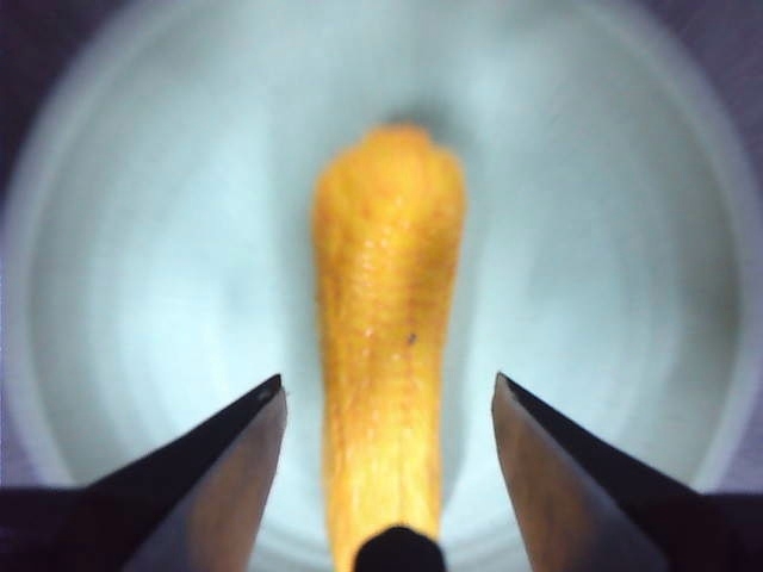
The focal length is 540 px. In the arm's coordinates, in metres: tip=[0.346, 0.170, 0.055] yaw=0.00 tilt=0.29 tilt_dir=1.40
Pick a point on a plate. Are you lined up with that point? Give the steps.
Plate: at (142, 263)
Where the gripper would land: (389, 382)
Offset right in the image ≈ -0.073 m
Offset up in the image ≈ 0.028 m
Image right, in the arm's axes = (cos(yaw), sin(yaw)) = (cos(0.00), sin(0.00)) = (1.000, 0.000)
Image up, in the arm's axes = (-sin(yaw), cos(yaw)) = (0.000, 1.000)
Move = offset right * image right + offset up * image up = -0.073 * (1.000, 0.000) + 0.028 * (0.000, 1.000) = (-0.073, 0.028) m
New position = tip + move = (0.346, 0.170) + (-0.073, 0.028) = (0.273, 0.198) m
Distance to move = sqrt((-0.073)^2 + 0.028^2) = 0.078 m
Lined up (within 0.02 m)? 0.078 >= 0.02, so no
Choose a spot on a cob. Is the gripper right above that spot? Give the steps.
Cob: at (388, 358)
Where the gripper would land: (389, 382)
Offset right in the image ≈ -0.001 m
Offset up in the image ≈ 0.006 m
Image right, in the arm's axes = (cos(yaw), sin(yaw)) = (cos(0.00), sin(0.00)) = (1.000, 0.000)
Image up, in the arm's axes = (-sin(yaw), cos(yaw)) = (0.000, 1.000)
Move = offset right * image right + offset up * image up = -0.001 * (1.000, 0.000) + 0.006 * (0.000, 1.000) = (-0.001, 0.006) m
New position = tip + move = (0.346, 0.170) + (-0.001, 0.006) = (0.345, 0.176) m
Distance to move = sqrt((-0.001)^2 + 0.006^2) = 0.006 m
Lined up (within 0.02 m)? 0.006 < 0.02, so yes
